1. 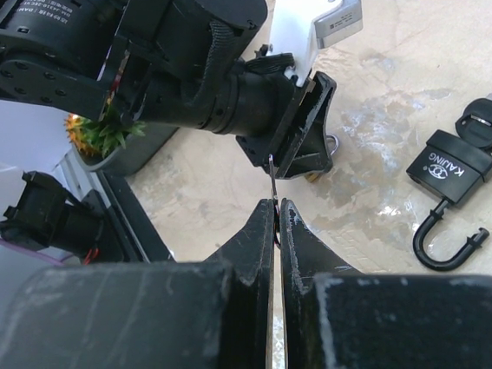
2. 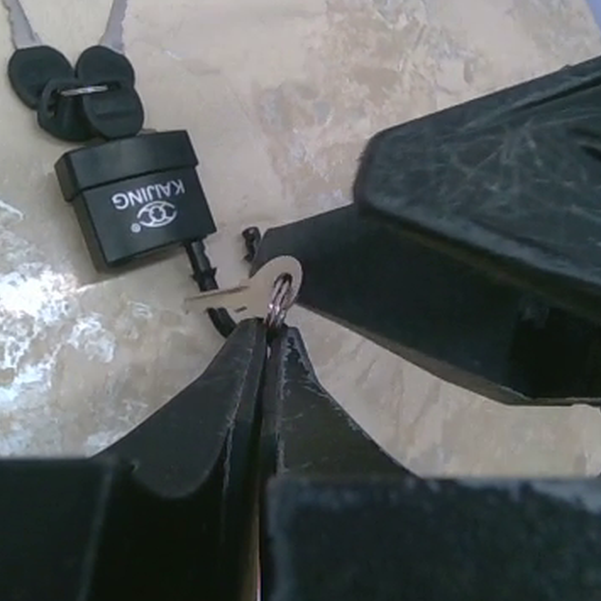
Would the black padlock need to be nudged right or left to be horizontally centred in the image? right
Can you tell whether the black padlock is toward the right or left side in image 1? right
